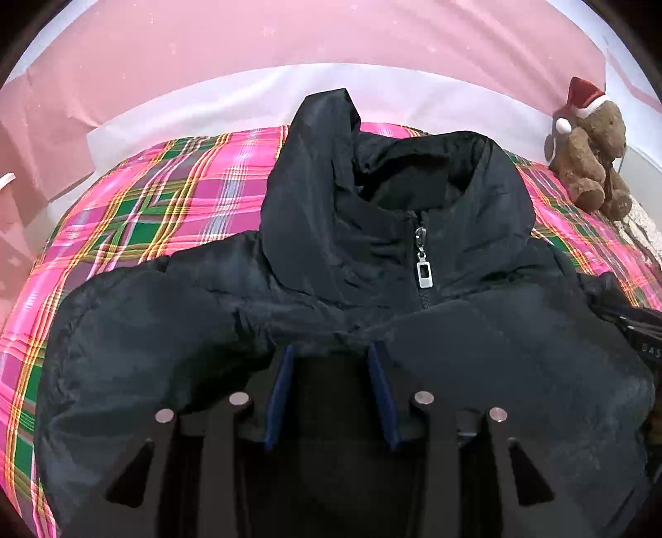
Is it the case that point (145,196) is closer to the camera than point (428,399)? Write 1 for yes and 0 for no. 0
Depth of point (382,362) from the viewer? 99 millimeters
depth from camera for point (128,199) 279 millimeters
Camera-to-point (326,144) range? 185 millimeters
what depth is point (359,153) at 271 millimeters
